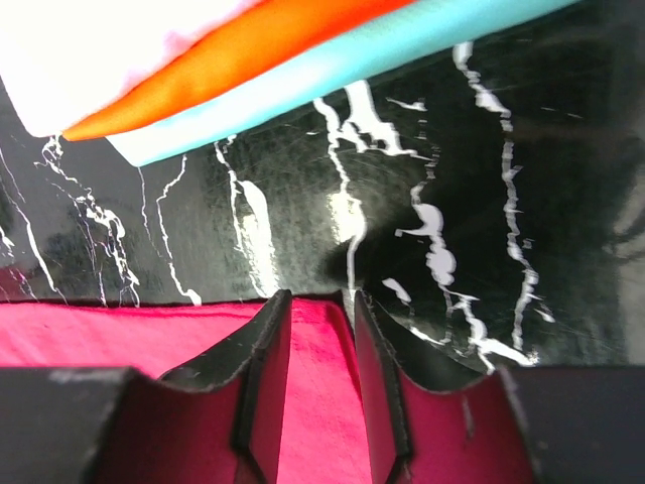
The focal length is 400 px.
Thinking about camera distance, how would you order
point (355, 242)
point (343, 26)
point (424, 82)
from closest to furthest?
point (343, 26)
point (424, 82)
point (355, 242)

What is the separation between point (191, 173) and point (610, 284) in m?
0.16

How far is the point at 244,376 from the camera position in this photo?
73 mm

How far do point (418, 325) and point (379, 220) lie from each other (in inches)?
1.63

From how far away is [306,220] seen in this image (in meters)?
0.15

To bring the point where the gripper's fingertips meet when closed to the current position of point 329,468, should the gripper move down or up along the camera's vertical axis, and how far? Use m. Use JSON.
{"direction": "down", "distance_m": 0.092}

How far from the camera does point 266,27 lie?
0.10 metres

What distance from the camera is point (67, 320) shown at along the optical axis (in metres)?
0.28

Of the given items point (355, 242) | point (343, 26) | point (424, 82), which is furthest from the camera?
point (355, 242)

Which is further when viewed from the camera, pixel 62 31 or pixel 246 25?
pixel 62 31

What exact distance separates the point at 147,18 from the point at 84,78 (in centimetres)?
4.1

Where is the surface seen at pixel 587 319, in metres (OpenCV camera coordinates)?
(0.078, 0.022, 0.116)

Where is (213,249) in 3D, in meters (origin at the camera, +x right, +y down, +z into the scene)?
(-0.052, 0.001, 0.182)

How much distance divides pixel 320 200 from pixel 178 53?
2.56 inches

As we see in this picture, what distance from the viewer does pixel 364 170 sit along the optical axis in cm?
13.4

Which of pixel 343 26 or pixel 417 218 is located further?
pixel 417 218

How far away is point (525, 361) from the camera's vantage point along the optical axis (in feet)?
0.43

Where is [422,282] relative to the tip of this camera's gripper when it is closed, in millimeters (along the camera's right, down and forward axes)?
(35, -7, -12)

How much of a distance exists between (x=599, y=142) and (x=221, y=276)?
152mm

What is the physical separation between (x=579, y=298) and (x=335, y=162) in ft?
0.29

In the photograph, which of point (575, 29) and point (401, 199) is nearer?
point (575, 29)

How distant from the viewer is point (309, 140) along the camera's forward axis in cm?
14.0

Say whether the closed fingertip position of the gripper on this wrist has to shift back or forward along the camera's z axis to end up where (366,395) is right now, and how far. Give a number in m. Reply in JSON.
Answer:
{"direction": "back", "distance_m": 0.038}

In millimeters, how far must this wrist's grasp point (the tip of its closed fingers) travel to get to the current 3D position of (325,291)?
10

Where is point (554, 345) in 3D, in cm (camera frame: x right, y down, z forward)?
(7.2, 3.1, 12.3)

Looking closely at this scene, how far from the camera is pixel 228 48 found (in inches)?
4.05

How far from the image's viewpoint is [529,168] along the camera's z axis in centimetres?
11.0
